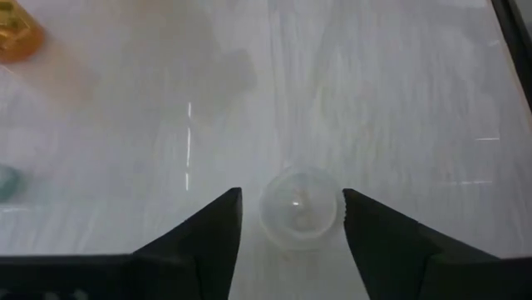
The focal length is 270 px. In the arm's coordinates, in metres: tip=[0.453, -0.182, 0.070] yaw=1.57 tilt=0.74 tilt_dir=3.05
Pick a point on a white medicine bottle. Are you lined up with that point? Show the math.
White medicine bottle: pixel (299, 210)
Where the gripper would land if lowered straight down: (274, 223)
Gap right in the picture ≈ 0.017 m
Gap up in the picture ≈ 0.009 m
Picture right, in the arm's axes = (cos(yaw), sin(yaw)) = (cos(1.57), sin(1.57)) = (0.001, 1.000)
Picture up, in the arm's axes = (-sin(yaw), cos(yaw)) = (-1.000, 0.001)
Move = gap right × picture right + gap up × picture up = 0.017 × (0.001, 1.000) + 0.009 × (-1.000, 0.001) = (-0.009, 0.017) m
Goal = tip + move = (0.453, -0.182) + (-0.009, 0.017) = (0.444, -0.165) m
Length of the move = √((-0.009)² + 0.017²) = 0.019 m
Lined up (within 0.02 m)? 0.019 < 0.02, so yes
